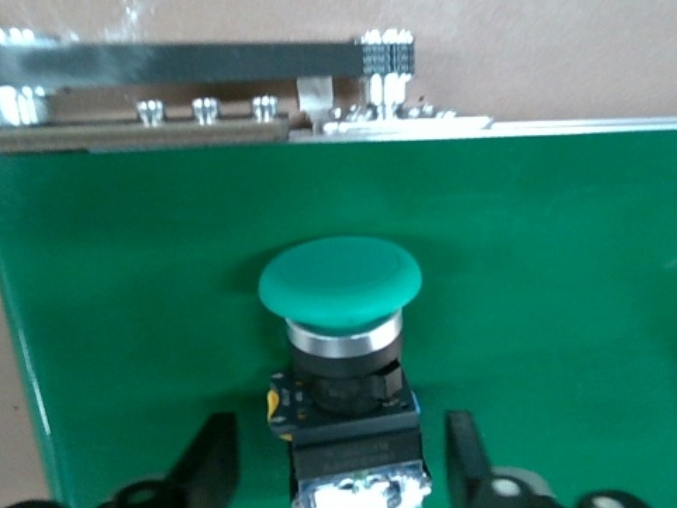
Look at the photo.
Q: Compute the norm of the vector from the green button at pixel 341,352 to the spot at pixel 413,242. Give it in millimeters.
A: around 36 millimeters
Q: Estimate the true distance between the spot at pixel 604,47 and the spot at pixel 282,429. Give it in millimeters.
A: around 189 millimeters
